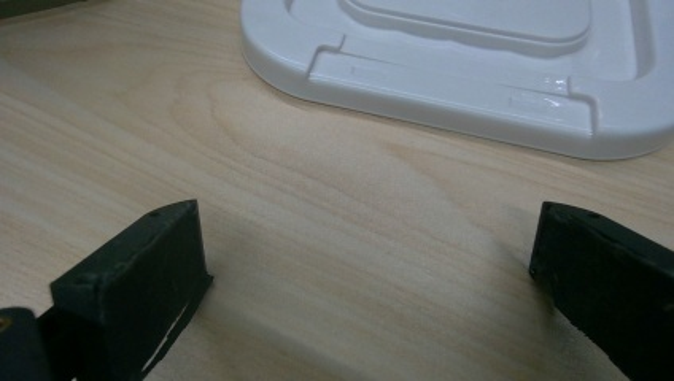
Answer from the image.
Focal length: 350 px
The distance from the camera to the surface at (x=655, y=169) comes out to 112 mm.
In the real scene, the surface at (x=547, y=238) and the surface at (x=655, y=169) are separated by 68 mm, point to point.
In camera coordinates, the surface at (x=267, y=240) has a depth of 102 mm.
